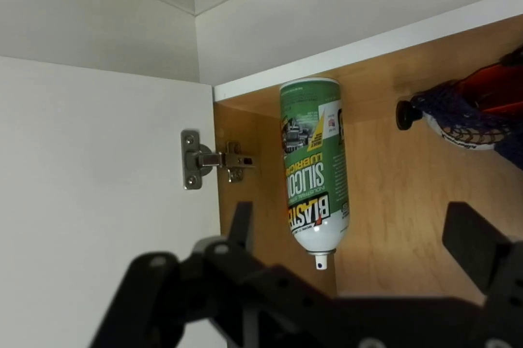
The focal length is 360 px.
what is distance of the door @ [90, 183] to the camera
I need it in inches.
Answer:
13.0 in
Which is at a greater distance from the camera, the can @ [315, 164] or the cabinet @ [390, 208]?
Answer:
The cabinet
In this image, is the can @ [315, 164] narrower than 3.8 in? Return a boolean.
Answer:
True
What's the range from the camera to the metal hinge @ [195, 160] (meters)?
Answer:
0.400 m
